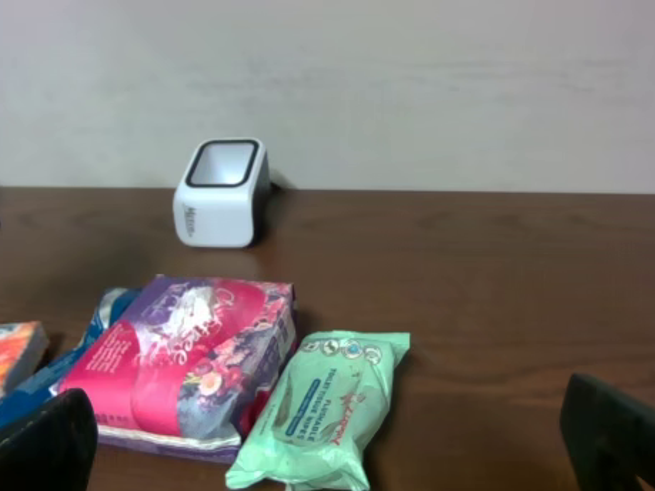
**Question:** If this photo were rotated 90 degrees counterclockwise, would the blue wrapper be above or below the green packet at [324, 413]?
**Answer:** below

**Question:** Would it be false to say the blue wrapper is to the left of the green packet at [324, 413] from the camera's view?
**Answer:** no

